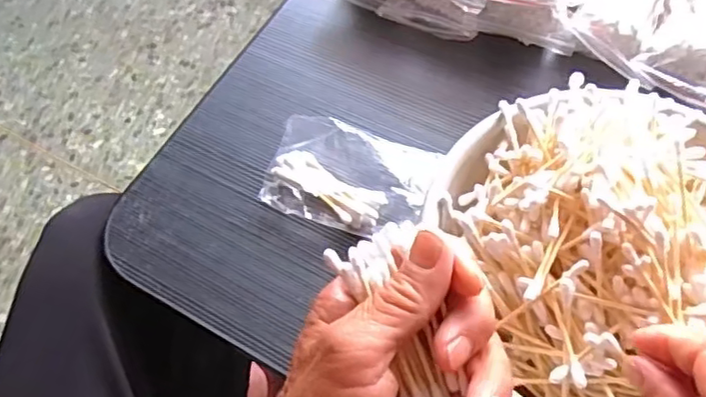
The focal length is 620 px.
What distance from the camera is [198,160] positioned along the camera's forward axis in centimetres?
42.4

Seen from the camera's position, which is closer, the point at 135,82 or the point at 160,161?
the point at 160,161

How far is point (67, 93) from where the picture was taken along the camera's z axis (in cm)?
110.4

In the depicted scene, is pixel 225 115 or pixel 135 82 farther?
pixel 135 82

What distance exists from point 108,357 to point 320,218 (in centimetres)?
15.1

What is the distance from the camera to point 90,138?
3.464 feet

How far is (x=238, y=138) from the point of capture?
42.8 cm

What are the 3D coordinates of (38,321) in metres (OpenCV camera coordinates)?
(-0.199, 0.077, 0.393)

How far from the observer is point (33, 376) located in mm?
383

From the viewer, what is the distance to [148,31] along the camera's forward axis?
1.16 metres

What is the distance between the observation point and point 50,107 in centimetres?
108.8

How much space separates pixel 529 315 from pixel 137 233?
24.6 cm

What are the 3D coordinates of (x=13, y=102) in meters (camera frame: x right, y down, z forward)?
(-0.611, -0.173, 1.103)

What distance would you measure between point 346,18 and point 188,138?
155 mm

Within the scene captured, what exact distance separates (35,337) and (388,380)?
264 millimetres

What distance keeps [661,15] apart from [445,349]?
1.037 feet

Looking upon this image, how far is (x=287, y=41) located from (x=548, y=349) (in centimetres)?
29.5

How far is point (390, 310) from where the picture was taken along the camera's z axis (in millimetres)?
235

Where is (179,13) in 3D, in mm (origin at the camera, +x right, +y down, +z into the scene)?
(-336, -357, 1180)

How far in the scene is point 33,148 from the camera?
1055 mm

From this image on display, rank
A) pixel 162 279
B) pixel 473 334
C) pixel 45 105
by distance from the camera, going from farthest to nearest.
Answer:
pixel 45 105 → pixel 162 279 → pixel 473 334

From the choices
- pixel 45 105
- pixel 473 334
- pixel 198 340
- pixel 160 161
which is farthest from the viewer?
pixel 45 105

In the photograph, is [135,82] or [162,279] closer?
[162,279]
